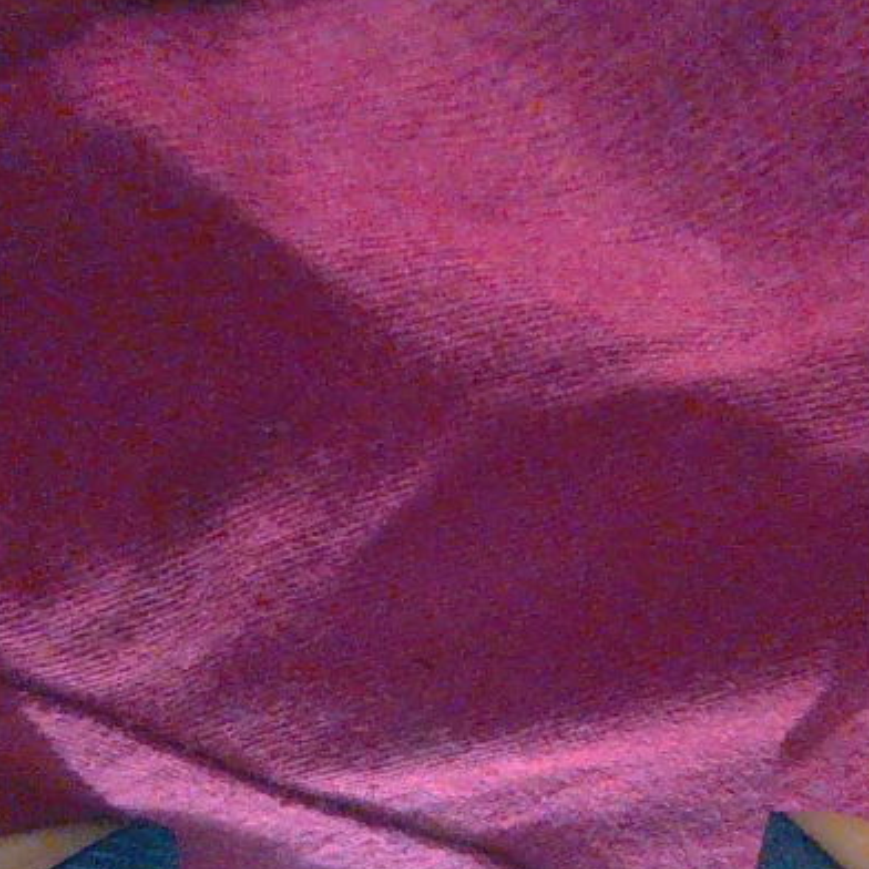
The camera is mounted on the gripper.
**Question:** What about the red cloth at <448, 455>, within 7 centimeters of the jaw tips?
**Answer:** yes

